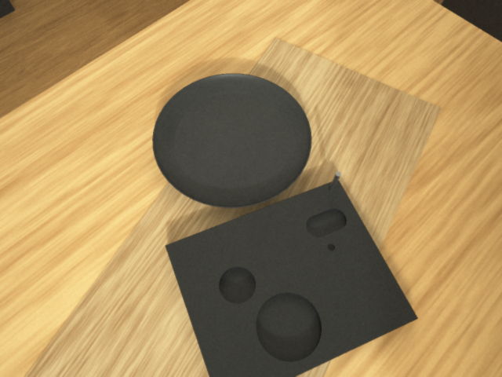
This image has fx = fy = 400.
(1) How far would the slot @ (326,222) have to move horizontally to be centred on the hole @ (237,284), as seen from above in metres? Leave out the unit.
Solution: 0.10
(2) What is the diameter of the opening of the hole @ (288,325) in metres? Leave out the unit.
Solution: 0.05
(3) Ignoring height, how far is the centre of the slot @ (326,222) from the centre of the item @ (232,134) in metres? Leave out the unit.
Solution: 0.13
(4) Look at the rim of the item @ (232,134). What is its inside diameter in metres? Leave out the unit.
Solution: 0.16
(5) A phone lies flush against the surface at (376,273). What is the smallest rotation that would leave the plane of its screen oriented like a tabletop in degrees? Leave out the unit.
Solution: 0
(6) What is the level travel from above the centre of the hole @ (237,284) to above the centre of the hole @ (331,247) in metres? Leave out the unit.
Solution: 0.09
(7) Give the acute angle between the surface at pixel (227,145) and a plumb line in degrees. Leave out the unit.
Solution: 90
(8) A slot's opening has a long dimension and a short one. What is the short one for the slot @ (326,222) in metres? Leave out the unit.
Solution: 0.02
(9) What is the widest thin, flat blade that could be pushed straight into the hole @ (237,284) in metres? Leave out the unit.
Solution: 0.03
